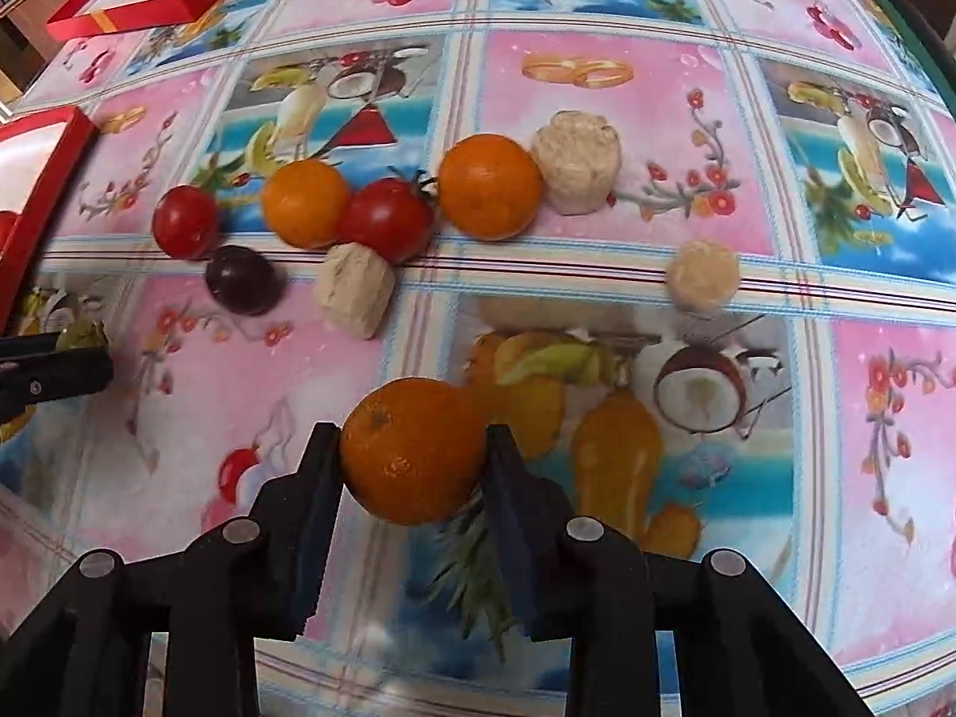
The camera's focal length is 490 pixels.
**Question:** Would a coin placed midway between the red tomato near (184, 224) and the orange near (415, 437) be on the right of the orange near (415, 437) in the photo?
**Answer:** No

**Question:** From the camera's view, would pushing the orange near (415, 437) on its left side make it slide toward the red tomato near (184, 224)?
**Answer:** No

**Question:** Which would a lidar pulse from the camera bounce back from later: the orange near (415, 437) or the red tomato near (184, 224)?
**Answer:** The red tomato

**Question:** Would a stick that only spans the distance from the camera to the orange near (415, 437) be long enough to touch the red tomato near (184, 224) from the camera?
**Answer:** No

